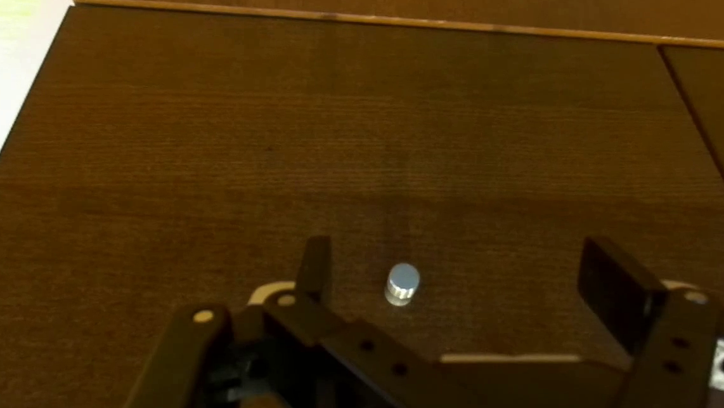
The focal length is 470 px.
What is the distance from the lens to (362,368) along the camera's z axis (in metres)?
0.085

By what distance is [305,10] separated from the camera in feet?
0.924

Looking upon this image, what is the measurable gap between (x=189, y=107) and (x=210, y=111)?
1.1cm

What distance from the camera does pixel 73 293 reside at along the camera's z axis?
0.183 metres

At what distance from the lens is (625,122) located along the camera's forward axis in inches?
9.92

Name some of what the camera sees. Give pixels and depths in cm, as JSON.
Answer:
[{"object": "knob", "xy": [403, 280], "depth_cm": 18.2}]

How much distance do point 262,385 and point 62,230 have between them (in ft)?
0.437

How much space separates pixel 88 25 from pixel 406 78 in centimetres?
18.2

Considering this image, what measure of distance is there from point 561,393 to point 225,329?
7.0 cm

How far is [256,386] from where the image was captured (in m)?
0.118

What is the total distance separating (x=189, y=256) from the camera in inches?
7.69

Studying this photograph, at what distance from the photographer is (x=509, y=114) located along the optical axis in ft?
0.818

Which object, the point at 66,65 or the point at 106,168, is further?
the point at 66,65

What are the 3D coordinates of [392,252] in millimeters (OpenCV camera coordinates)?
(13, 21, 203)

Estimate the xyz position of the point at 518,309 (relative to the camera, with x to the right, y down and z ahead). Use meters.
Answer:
(0.065, 0.044, 0.192)

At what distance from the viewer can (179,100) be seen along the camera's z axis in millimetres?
241

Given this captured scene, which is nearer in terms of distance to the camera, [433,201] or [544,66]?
[433,201]
